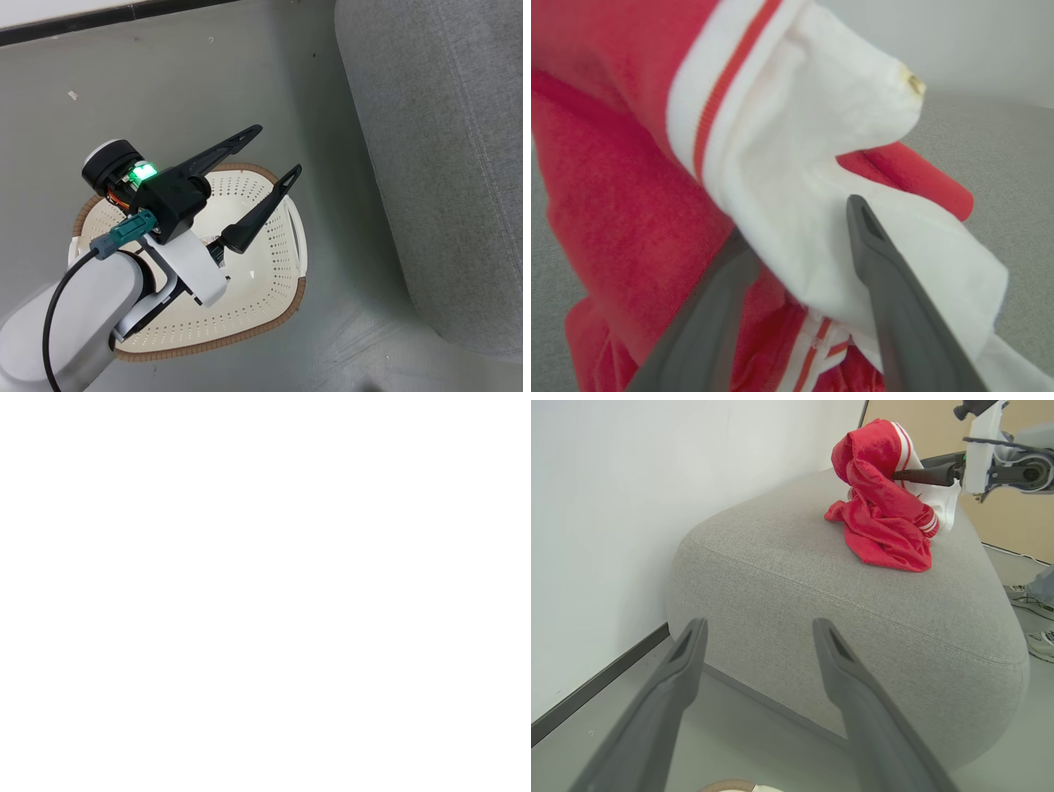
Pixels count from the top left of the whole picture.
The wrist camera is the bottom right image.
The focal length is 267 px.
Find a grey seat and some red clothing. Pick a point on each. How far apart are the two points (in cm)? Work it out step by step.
Grey seat: pixel (831, 578), depth ≈ 34.7 cm
Red clothing: pixel (880, 524), depth ≈ 36.2 cm
Offset in the image plane ≈ 10.4 cm
Depth offset = 36.2 - 34.7 = 1.5 cm
Distance = √(offset in the image plane² + depth offset²) = √(10.4² + 1.5²) = 10.5 cm
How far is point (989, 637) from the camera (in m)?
0.298
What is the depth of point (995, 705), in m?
0.289
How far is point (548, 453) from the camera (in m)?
0.299
